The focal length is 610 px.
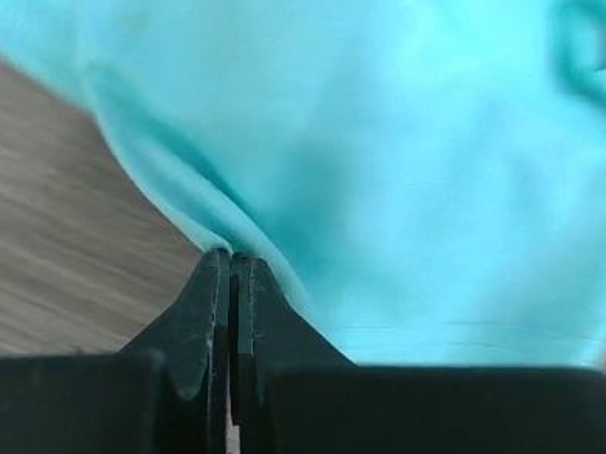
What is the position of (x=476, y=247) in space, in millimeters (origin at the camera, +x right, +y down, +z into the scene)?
(49, 6, 177)

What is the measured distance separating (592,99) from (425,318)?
0.077 metres

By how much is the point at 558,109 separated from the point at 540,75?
11 mm

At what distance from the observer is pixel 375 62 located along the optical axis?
6.19 inches

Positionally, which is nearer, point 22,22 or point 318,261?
point 22,22

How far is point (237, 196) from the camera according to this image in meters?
0.159

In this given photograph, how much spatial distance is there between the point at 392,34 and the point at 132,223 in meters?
0.084

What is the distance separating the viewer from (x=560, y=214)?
0.593ft

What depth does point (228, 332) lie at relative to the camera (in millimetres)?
97

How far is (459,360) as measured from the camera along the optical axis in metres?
0.184

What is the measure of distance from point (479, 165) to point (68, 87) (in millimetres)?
112

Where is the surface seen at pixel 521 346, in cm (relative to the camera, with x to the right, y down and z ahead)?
(6.4, 3.5, 18.7)

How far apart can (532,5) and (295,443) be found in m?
0.164

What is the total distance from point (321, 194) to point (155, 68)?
2.12 inches

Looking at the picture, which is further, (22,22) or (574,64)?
(574,64)

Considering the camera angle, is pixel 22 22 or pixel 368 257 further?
pixel 368 257

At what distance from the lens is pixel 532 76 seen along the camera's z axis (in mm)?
170

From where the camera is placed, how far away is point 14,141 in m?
0.148

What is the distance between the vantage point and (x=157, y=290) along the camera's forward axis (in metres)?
0.165

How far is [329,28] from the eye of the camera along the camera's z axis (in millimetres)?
153

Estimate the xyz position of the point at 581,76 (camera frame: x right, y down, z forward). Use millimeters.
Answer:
(76, -41, 171)
